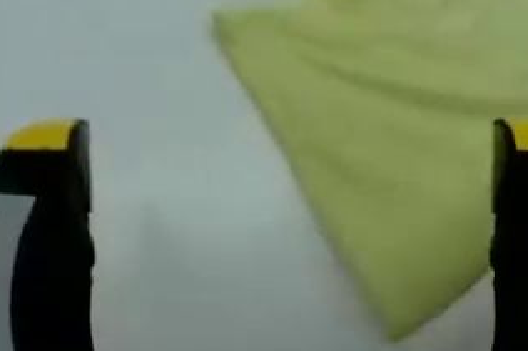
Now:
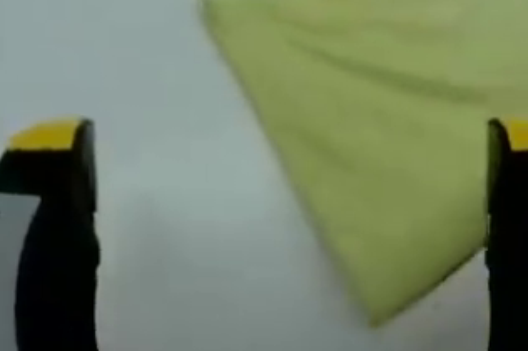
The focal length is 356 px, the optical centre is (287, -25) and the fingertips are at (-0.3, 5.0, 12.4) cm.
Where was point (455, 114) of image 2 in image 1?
[466, 126]
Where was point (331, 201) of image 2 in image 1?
[344, 214]
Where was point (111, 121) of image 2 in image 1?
[117, 133]
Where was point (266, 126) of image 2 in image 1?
[279, 141]
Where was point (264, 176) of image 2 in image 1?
[277, 189]
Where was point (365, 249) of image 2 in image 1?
[377, 260]
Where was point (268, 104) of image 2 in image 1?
[280, 120]
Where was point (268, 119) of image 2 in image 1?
[280, 135]
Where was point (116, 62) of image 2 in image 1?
[123, 77]
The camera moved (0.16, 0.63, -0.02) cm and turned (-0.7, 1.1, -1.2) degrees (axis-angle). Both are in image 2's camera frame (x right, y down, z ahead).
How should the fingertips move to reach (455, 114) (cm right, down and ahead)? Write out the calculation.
In image 1: (466, 126)
Lens distortion: too large to triangulate
Depth by eye ~ 17.3 cm
Right of the camera ~ 9.4 cm
Down from the camera ~ 7.8 cm
From the fingertips = (right, down, depth) - fingertips = (9.4, 7.8, 17.3) - (-0.3, 5.0, 12.4) = (9.7, 2.8, 4.9) cm
If I closed now, would that point be between the fingertips? no
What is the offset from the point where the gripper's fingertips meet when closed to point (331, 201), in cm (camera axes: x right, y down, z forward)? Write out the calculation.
In image 1: (344, 214)
Lens distortion: too large to triangulate
Depth by eye ~ 13.5 cm
Right of the camera ~ 2.0 cm
Down from the camera ~ 10.1 cm
From the fingertips = (right, down, depth) - fingertips = (2.0, 10.1, 13.5) - (-0.3, 5.0, 12.4) = (2.3, 5.1, 1.1) cm
If I closed now, would that point be between the fingertips? no
